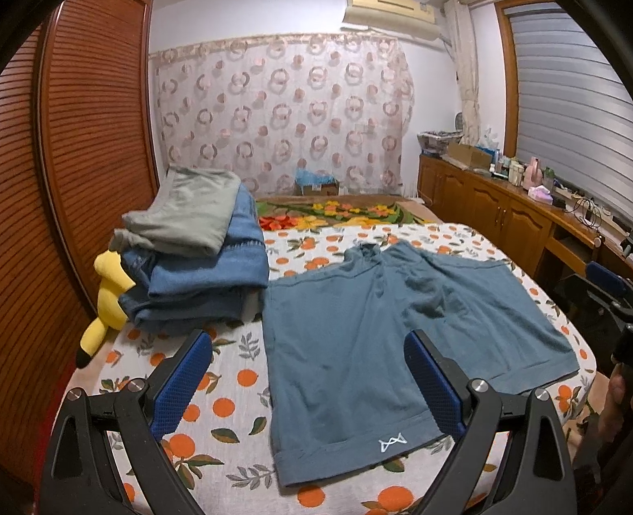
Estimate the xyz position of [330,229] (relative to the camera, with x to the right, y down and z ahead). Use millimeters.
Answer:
(28, -56, 510)

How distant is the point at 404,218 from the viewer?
127.5 cm

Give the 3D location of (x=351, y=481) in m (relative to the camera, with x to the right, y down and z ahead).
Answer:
(0.030, 0.174, 0.137)

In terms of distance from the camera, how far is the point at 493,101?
4.454ft

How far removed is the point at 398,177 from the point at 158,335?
2.24 metres

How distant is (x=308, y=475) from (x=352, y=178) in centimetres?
217.4

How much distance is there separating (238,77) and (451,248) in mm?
2045

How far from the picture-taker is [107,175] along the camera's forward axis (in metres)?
0.67

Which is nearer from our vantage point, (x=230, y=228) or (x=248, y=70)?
(x=230, y=228)

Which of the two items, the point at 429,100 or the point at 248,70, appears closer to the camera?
the point at 248,70

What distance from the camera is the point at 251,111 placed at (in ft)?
5.76

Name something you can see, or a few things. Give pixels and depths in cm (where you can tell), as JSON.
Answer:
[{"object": "slatted wooden wardrobe", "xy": [69, 155]}, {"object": "yellow plush toy", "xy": [106, 302], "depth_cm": 48.0}, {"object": "orange-print bed sheet", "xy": [232, 371], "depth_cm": 23.1}, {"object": "wooden cabinet", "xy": [517, 212], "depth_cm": 108.9}]

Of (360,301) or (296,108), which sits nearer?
(360,301)

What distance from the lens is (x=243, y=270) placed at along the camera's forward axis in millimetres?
280

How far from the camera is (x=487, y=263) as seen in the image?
0.40 meters

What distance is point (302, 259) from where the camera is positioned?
41.8cm

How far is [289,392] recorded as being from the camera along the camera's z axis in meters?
0.21

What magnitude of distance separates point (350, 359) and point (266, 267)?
0.483 feet
